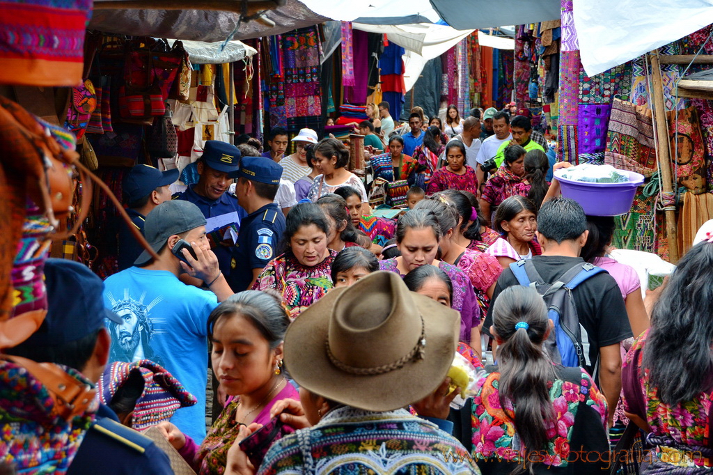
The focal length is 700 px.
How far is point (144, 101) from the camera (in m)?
4.891
